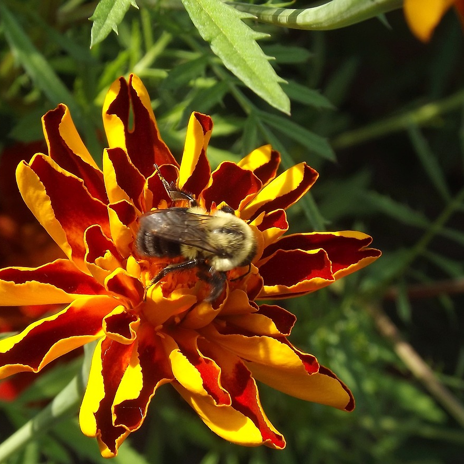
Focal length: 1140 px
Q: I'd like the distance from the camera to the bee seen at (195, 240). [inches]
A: 6.0 in
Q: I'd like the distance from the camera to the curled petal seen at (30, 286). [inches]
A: 5.5 in
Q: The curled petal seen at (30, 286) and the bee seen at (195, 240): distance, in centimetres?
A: 2.5 cm
